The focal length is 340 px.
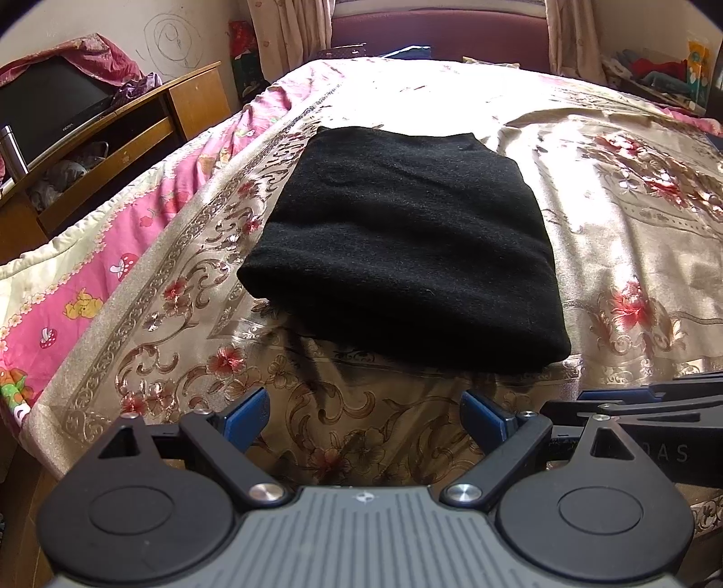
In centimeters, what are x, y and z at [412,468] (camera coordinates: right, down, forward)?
(3.0, 10.1, 20.1)

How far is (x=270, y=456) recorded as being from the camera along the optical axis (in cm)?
19.4

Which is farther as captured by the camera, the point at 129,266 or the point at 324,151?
the point at 129,266

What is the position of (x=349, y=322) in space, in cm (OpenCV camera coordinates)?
(-1.0, 0.6, 21.4)

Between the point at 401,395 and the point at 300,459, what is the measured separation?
7.8cm

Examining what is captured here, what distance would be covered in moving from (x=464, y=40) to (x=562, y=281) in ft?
6.86

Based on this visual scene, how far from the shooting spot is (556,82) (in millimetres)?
739

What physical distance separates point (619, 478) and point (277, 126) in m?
0.70

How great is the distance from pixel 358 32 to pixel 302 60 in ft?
1.33

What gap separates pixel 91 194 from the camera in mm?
709

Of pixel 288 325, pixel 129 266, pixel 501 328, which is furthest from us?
pixel 129 266

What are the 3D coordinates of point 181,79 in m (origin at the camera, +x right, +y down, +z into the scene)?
(-0.705, -0.898, 0.916)

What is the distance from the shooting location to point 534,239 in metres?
0.23

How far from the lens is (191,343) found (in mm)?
239

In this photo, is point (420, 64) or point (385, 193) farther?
point (420, 64)

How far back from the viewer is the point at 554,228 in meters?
0.28

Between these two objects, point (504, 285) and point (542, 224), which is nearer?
point (504, 285)

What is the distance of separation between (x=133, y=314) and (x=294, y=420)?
0.20 meters

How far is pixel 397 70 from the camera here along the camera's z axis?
0.82 meters

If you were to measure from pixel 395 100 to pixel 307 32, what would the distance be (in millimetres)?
1721

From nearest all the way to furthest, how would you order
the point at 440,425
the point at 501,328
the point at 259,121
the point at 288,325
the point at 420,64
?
1. the point at 501,328
2. the point at 440,425
3. the point at 288,325
4. the point at 259,121
5. the point at 420,64

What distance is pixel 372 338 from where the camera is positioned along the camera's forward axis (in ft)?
0.72

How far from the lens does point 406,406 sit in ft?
0.70
